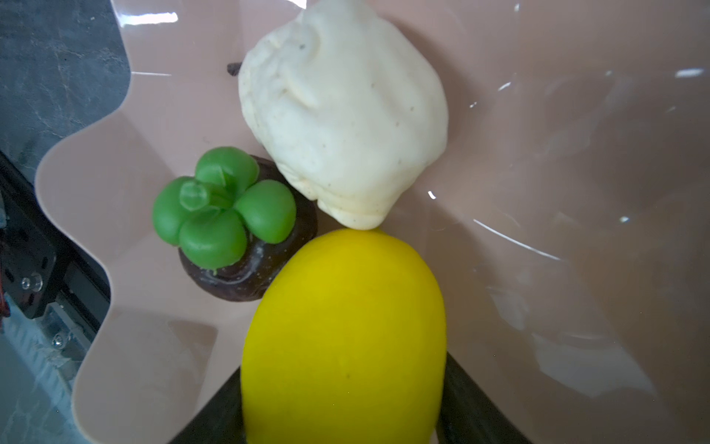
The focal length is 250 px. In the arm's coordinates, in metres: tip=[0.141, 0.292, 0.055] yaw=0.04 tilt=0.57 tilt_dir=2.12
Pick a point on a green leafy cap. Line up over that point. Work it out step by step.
Green leafy cap: at (223, 215)
Going straight down, the gripper lands at: (344, 361)
Gap right in the picture: about -0.036 m
Gap up in the picture: about 0.052 m
Picture right, in the arm's axes = (cos(yaw), sin(yaw)) = (cos(0.04), sin(0.04)) = (0.999, 0.040)
Picture up, in the arm's axes = (-sin(yaw), cos(yaw)) = (-0.040, 0.999)
Move = gap right * picture right + gap up * picture up = -0.036 * (0.999, 0.040) + 0.052 * (-0.040, 0.999) = (-0.038, 0.051) m
Goal = tip + move = (0.141, 0.292) + (-0.038, 0.051) = (0.103, 0.343) m
Length of the move = sqrt((-0.038)^2 + 0.051^2) = 0.064 m
Lined up already (within 0.02 m)? 0.064 >= 0.02, so no
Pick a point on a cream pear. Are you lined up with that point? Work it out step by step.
Cream pear: at (342, 115)
Going straight down, the gripper lands at: (344, 361)
Gap right in the picture: about 0.008 m
Gap up in the picture: about 0.078 m
Picture right, in the arm's axes = (cos(yaw), sin(yaw)) = (cos(0.04), sin(0.04)) = (0.999, 0.040)
Picture up, in the arm's axes = (-sin(yaw), cos(yaw)) = (-0.040, 0.999)
Move = gap right * picture right + gap up * picture up = 0.008 * (0.999, 0.040) + 0.078 * (-0.040, 0.999) = (0.005, 0.078) m
Goal = tip + move = (0.141, 0.292) + (0.005, 0.078) = (0.146, 0.370) m
Length of the move = sqrt(0.005^2 + 0.078^2) = 0.078 m
Lined up (within 0.02 m)? 0.078 >= 0.02, so no
